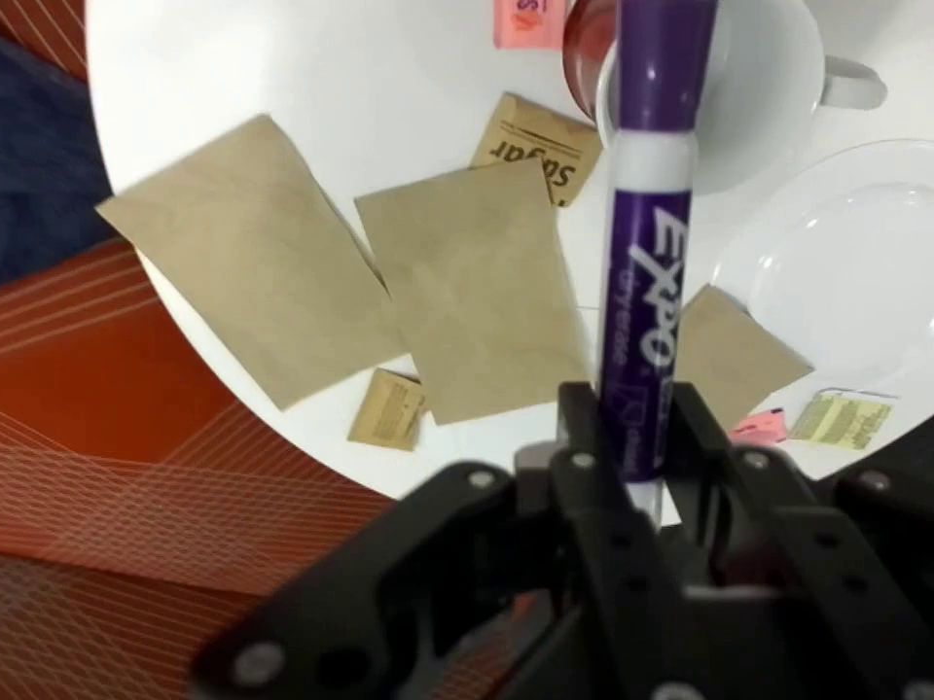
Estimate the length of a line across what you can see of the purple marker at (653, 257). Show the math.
True size ≈ 1.5 cm
Opposite edges: (607, 252), (684, 261)
Size in the image = √((684 - 607)² + (261 - 252)²) = 78 px
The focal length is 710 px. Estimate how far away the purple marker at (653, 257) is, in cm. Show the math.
Depth = focal length × true size / size in the image = 710 × 1.5 / 78 = 13.7 cm
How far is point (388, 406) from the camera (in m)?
0.482
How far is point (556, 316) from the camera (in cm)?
45.0
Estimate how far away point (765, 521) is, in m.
0.103
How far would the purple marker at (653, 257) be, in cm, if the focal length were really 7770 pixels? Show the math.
Depth = focal length × true size / size in the image = 7770 × 1.5 / 78 = 149.4 cm
